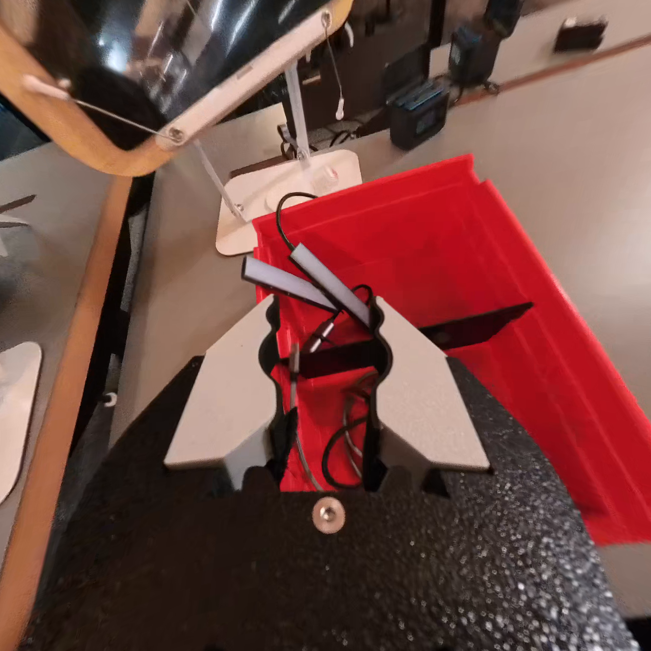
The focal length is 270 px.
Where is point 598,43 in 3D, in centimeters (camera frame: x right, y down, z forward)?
(40.4, -41.7, 40.3)

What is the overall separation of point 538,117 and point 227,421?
1.790ft

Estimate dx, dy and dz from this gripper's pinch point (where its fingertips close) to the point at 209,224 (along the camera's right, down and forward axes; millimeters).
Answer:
(-185, -147, 285)

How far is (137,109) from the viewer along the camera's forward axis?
0.757 feet

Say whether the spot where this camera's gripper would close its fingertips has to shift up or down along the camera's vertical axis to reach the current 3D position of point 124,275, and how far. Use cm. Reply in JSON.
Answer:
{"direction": "up", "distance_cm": 6.3}

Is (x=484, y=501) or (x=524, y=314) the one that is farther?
(x=524, y=314)

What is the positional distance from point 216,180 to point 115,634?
395 mm

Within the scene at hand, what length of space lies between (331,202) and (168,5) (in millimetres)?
194

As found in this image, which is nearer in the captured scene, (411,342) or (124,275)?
(411,342)

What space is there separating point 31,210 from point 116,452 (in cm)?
60.4

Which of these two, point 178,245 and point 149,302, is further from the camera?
point 178,245

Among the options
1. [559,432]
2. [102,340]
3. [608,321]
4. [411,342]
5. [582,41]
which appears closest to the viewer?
[411,342]

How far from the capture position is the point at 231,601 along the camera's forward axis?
40 millimetres

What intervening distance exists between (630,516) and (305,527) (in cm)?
22.1

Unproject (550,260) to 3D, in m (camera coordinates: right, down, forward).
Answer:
(0.243, -0.071, 0.296)

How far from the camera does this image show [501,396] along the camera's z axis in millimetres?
251

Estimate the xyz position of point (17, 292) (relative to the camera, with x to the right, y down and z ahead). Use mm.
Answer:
(-404, -44, 358)

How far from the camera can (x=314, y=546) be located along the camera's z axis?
0.046m

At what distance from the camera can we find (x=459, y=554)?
4.5 cm

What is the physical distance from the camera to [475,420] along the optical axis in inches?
2.81

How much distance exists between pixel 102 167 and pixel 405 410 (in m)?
0.312

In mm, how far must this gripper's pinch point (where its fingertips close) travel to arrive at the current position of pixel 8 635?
358

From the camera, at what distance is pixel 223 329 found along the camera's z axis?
0.350 metres

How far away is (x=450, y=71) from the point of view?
45.5cm

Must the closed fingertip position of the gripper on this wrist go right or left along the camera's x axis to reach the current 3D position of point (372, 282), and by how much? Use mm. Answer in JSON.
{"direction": "right", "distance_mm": 56}

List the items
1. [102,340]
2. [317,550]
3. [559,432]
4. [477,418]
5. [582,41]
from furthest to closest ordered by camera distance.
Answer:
[582,41] → [102,340] → [559,432] → [477,418] → [317,550]

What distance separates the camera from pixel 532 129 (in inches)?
14.72
